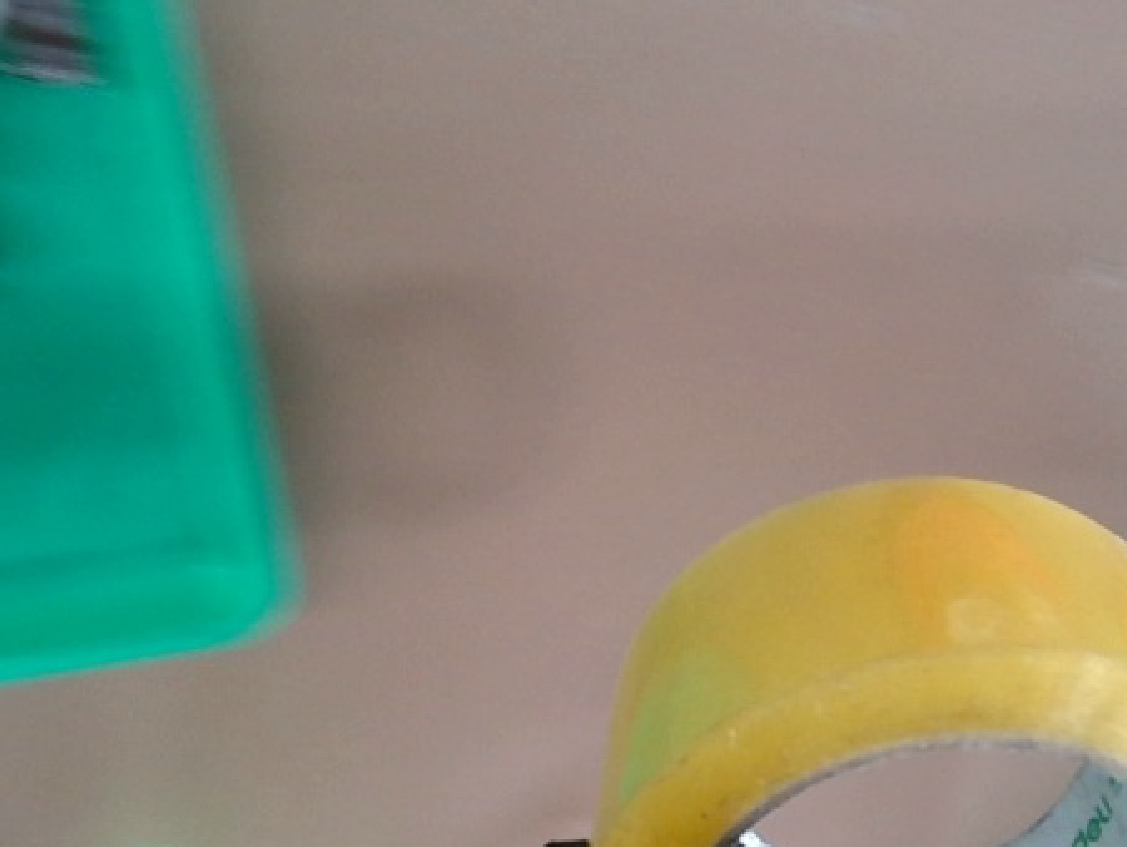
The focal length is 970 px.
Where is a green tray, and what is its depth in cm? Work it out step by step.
Position in the image: (93, 517)
Edge pixels: (5, 72), (102, 663)
Size in the image = sqrt((102 - 5)^2 + (663 - 72)^2) = 599 px
Actual size: about 25.5 cm
Depth = focal length * actual size / size in the image = 970 * 25.5 / 599 = 41.3 cm
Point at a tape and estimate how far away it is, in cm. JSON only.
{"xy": [890, 617], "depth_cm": 12.0}
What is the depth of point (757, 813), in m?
0.126
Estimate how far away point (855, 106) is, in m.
0.477
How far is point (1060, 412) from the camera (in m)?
0.646
